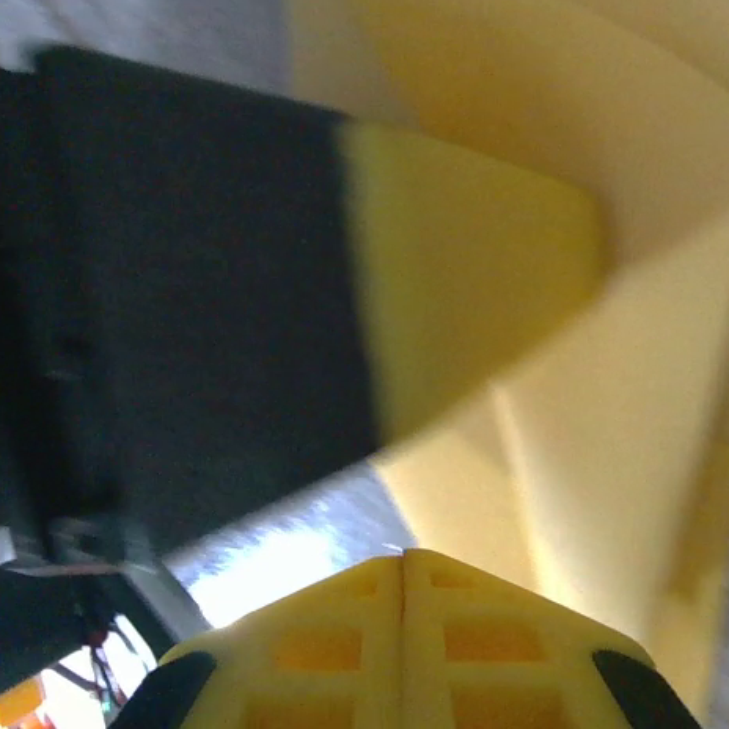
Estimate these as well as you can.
Work out how far left or right the folded paper at (646, 415) is from the claw.
0.036 m right or so.
find the forward offset of the folded paper at (646, 415) from the fingertips along the approach axis
0.008 m from the fingertips.
Up or down relative to the camera picture to get the arm pointing at the folded paper at (646, 415)?
The answer is up.
